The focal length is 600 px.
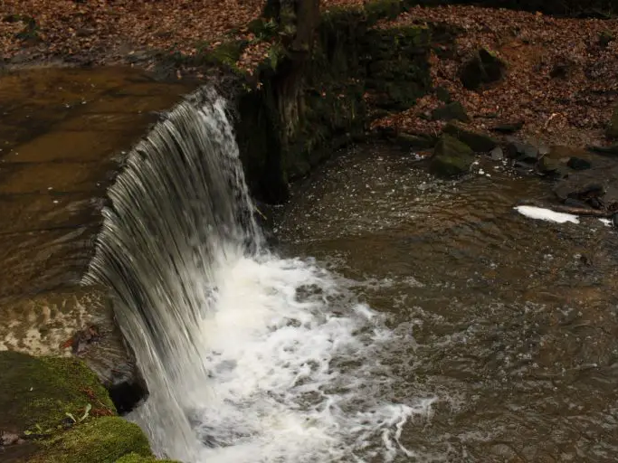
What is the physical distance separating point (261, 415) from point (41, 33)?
932cm

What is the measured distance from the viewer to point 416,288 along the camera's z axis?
8758 millimetres

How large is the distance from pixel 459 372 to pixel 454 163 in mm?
5683

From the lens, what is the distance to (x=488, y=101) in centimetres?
1433

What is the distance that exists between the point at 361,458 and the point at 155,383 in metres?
2.23

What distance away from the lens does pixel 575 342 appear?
24.9ft

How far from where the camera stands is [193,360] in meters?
7.10

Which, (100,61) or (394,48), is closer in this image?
(100,61)

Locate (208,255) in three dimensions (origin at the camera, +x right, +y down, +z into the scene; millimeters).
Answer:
(-1522, 363, 9047)

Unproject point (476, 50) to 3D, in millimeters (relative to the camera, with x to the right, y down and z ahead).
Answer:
(4200, -4551, 14904)

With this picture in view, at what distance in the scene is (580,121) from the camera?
44.4ft

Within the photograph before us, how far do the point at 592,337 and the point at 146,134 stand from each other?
645cm

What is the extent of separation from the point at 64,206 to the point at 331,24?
27.2ft

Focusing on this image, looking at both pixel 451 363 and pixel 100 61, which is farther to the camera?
pixel 100 61

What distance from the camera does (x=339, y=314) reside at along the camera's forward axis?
27.4ft

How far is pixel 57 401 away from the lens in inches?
136

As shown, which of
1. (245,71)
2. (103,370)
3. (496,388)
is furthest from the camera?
(245,71)

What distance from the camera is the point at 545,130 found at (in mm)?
13401

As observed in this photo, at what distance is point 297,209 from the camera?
1121 cm

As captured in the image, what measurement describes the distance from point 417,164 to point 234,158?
165 inches

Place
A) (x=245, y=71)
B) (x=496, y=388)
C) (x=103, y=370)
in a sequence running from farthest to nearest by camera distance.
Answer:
(x=245, y=71) → (x=496, y=388) → (x=103, y=370)

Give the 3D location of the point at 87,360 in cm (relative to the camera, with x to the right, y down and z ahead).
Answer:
(-162, 94, 438)

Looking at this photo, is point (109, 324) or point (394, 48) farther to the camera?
point (394, 48)
